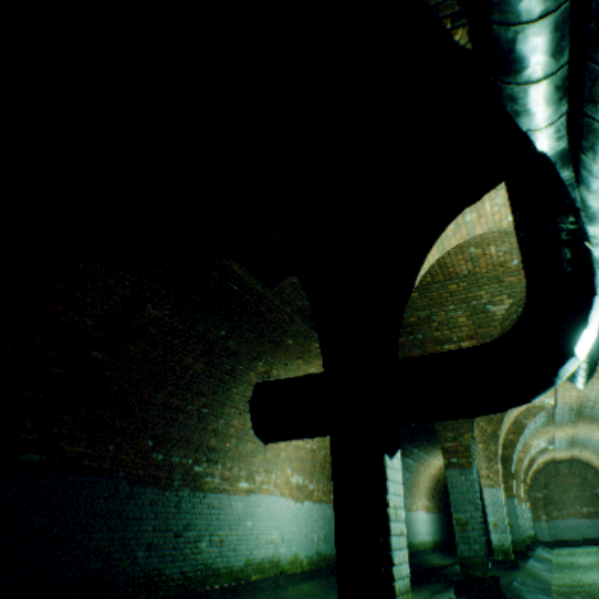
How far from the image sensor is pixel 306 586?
38.4 feet

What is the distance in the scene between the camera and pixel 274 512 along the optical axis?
11.6 meters

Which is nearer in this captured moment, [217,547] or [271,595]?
[217,547]

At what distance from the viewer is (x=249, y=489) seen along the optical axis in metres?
10.9

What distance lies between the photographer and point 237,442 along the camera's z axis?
419 inches

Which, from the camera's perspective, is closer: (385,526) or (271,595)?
(385,526)

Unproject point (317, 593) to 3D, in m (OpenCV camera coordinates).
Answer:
(0.48, 6.82, 11.46)

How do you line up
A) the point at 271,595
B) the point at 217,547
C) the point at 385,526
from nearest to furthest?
1. the point at 385,526
2. the point at 217,547
3. the point at 271,595

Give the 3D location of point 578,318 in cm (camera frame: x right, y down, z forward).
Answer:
(229, 16, 373)

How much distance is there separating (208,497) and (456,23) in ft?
29.4

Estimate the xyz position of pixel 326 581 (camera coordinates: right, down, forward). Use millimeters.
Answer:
(767, 7234, 12645)

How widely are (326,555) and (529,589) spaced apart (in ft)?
21.0

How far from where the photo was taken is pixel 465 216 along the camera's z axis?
5052 mm

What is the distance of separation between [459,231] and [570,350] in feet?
6.25

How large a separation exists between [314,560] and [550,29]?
13233mm

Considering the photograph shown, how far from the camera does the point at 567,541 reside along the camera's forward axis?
1045 inches

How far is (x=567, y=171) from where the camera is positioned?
13.3 feet

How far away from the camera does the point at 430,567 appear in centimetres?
1900

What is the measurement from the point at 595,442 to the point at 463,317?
17.2 m

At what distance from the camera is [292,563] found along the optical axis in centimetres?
1197

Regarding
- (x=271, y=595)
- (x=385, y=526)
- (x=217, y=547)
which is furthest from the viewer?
(x=271, y=595)

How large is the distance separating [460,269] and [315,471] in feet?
28.9
